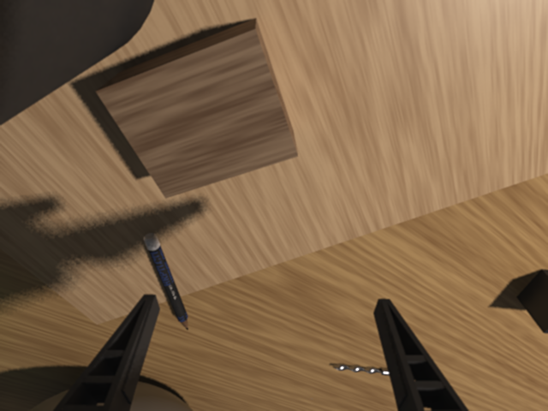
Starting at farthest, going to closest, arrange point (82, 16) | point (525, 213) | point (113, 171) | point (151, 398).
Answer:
1. point (151, 398)
2. point (525, 213)
3. point (113, 171)
4. point (82, 16)

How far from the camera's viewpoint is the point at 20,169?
0.553 feet

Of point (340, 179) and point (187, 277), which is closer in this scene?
point (340, 179)

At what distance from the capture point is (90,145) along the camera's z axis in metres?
0.162

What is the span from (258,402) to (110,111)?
296 mm

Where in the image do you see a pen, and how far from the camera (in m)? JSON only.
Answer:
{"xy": [166, 277], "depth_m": 0.207}

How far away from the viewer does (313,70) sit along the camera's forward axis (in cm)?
14.5

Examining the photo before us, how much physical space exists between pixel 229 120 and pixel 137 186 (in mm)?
74

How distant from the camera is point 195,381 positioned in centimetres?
29.4

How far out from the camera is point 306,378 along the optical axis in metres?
0.297

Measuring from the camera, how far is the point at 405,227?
19.9cm

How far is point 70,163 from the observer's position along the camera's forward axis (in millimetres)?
167

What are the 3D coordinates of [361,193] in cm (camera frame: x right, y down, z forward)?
(4.7, -0.6, 18.3)

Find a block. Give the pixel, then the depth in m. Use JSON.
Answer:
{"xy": [204, 110], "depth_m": 0.128}

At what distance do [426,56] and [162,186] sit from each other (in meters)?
0.125

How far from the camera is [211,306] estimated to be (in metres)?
0.235

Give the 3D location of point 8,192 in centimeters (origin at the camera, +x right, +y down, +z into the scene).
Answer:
(-13.7, -0.7, 17.6)

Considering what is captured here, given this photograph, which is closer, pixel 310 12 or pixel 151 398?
pixel 310 12

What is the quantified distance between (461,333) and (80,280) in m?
0.277
